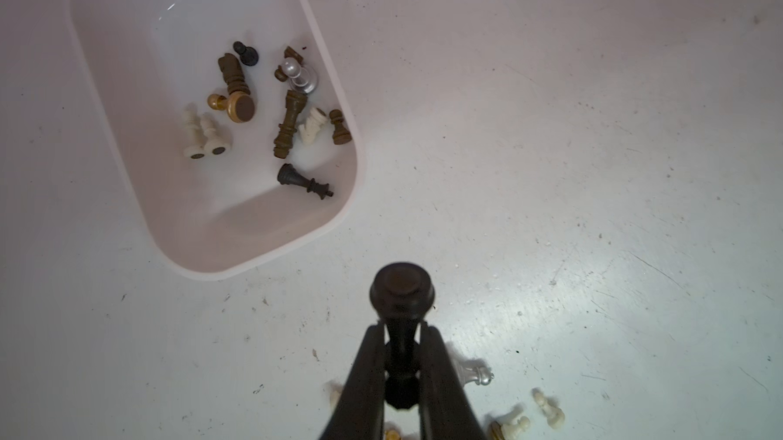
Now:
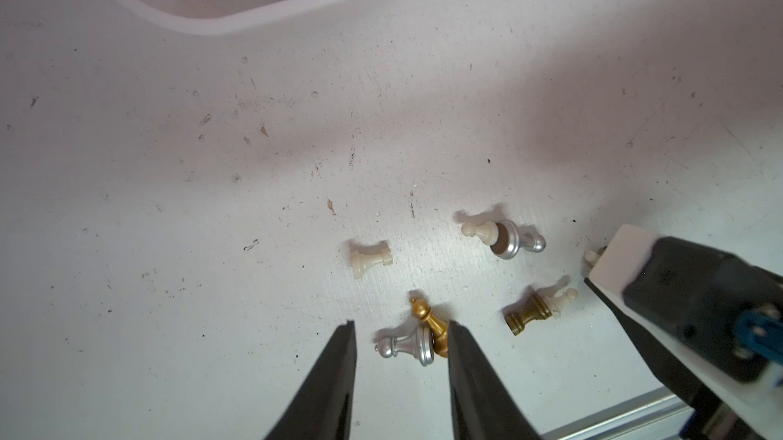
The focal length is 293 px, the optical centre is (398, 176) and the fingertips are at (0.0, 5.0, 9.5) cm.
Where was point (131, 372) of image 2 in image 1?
out of view
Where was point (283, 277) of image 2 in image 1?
[282, 415]
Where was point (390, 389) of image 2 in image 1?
out of view
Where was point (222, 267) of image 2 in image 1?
[238, 408]
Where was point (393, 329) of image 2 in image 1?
out of view
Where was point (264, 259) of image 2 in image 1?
[268, 400]
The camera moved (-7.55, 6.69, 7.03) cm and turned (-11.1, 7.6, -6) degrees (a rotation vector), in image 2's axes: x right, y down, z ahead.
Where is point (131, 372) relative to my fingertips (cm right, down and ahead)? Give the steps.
In image 1: out of view, so can't triangulate
Depth by eye: about 20.7 cm
Right of the camera: about -19.0 cm
Down from the camera: about 13.0 cm
From the fingertips = (right, down, depth) - fingertips = (-19.0, 13.0, 20.7) - (0.0, 5.0, 9.5) = (-19.0, 8.0, 11.2) cm
Between the fingers? no
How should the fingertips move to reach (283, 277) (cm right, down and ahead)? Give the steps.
In image 1: (282, 415)
Lens distortion: small, but non-square pixels can throw off triangulation
Depth by eye: about 20.4 cm
Right of the camera: about -8.0 cm
Down from the camera: about 6.6 cm
From the fingertips = (right, down, depth) - fingertips = (-8.0, 6.6, 20.4) - (0.0, 5.0, 9.5) = (-8.0, 1.6, 10.9) cm
Between the fingers? no
